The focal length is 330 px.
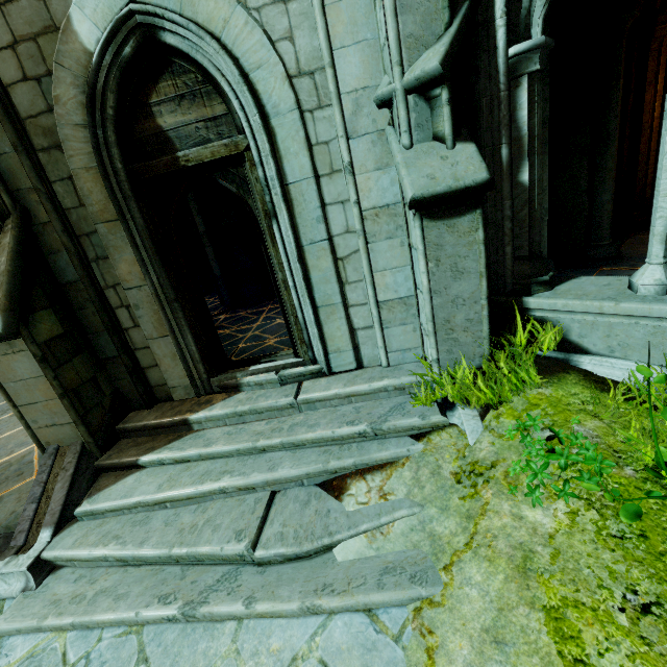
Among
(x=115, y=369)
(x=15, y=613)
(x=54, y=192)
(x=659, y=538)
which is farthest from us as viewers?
(x=115, y=369)

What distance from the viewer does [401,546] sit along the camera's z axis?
2715mm

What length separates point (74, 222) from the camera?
3.77 metres

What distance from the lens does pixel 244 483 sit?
3361 mm

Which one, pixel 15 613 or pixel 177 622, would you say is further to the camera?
pixel 15 613

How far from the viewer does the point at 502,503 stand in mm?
2539

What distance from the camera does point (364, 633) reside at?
230cm

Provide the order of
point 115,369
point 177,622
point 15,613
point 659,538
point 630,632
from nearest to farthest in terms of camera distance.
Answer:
point 630,632
point 659,538
point 177,622
point 15,613
point 115,369

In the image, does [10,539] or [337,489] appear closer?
[337,489]

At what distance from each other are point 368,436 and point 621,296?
2.64 m

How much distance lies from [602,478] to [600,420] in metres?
0.53

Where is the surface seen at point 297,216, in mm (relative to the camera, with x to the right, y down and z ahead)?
(-389, -1270, 3611)

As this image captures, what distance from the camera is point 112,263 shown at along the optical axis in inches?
154

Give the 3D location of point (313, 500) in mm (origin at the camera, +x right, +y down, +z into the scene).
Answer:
(-194, 1601, 3191)

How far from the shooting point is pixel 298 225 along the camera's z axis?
3.65m

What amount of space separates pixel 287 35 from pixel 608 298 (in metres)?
3.75

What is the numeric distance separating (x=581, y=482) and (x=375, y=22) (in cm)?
412

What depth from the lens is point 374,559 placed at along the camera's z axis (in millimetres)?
2676

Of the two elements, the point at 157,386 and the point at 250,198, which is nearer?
the point at 250,198

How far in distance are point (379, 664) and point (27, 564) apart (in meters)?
3.38

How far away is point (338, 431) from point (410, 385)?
0.99 meters

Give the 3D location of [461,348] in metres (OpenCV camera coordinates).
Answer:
(1.29, 0.15, 3.36)

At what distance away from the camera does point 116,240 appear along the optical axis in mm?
3793
